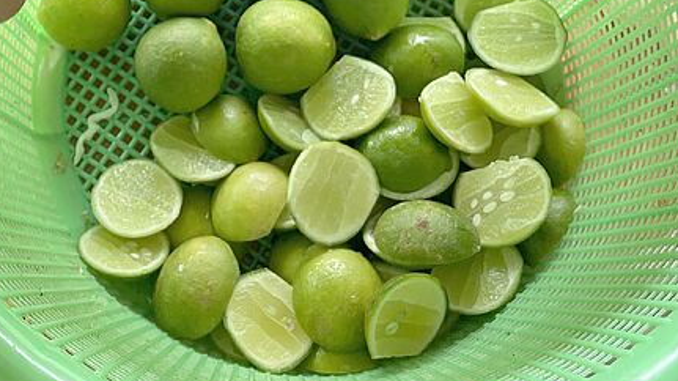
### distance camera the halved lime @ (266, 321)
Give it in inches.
I'd say 22.6in.

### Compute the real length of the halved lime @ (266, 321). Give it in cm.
Looks like 3.6cm.

